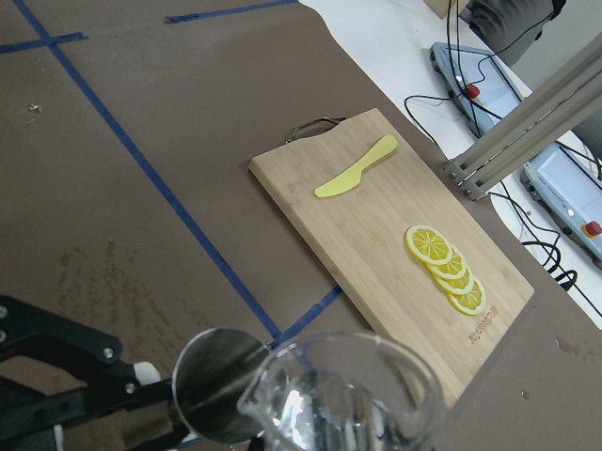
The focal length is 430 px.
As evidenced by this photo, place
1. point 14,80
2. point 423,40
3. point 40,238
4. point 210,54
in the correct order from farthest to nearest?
point 423,40 → point 210,54 → point 14,80 → point 40,238

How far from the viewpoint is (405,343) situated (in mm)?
443

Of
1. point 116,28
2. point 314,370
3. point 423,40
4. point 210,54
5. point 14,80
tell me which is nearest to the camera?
point 314,370

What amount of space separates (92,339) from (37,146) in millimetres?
267

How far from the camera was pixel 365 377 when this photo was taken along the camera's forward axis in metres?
0.172

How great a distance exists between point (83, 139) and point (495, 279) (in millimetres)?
495

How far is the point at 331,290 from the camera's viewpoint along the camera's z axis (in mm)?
457

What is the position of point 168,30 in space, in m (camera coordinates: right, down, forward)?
(-0.169, -0.246, 0.551)

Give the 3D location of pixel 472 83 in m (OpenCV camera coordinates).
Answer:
(0.371, -0.307, 0.946)

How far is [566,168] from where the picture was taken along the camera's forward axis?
966 mm

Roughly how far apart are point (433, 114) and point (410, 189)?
1.346 feet

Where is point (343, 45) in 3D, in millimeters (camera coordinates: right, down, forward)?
(86, -369, 898)

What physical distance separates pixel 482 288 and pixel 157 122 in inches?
16.53

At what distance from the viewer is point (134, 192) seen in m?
0.420

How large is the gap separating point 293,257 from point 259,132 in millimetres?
168

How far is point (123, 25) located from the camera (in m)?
0.523

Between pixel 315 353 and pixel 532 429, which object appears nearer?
pixel 315 353

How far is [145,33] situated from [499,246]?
540 mm

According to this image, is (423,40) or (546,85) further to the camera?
(423,40)

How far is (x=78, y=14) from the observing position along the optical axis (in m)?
0.502

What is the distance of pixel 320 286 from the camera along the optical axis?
45.4 centimetres

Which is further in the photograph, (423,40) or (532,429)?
(423,40)

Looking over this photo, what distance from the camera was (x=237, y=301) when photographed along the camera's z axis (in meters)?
0.408
